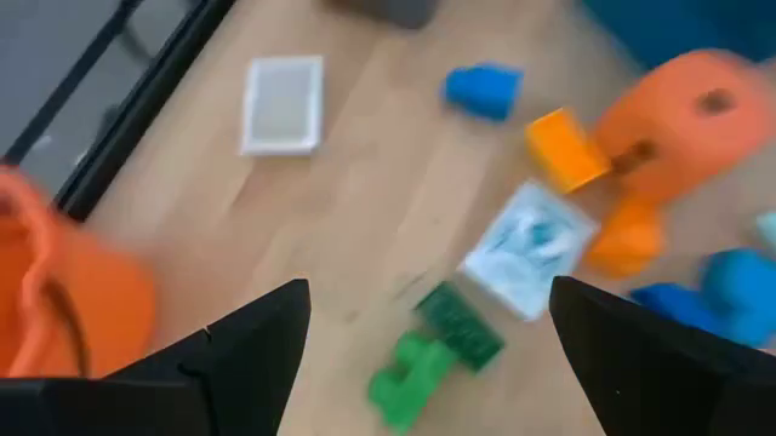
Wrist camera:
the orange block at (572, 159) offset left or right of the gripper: right: 13.4 centimeters
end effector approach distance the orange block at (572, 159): 21.5 centimeters
